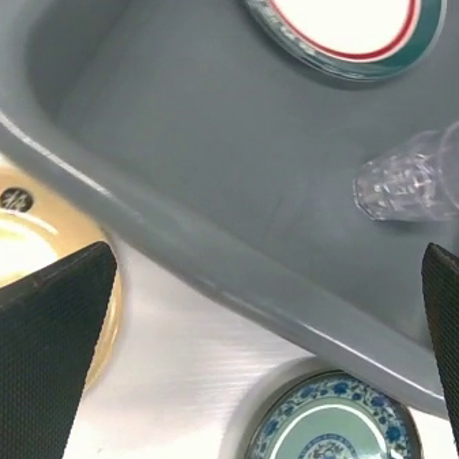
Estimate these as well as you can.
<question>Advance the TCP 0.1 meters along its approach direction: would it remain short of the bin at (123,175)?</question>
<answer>No.</answer>
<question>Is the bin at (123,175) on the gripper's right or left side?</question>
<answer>left</answer>
